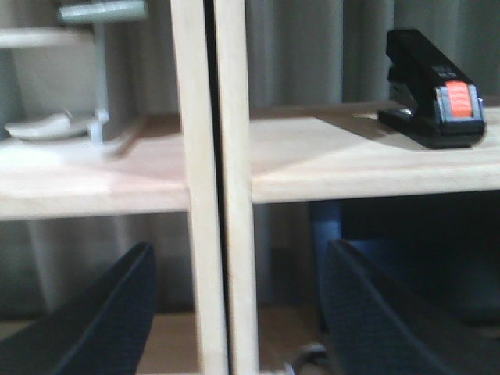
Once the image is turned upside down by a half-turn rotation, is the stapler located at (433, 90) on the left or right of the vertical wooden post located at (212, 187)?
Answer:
left
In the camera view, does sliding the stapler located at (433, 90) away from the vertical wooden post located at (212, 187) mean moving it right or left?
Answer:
right
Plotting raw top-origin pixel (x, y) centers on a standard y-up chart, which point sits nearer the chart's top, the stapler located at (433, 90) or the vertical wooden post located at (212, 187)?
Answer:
the vertical wooden post
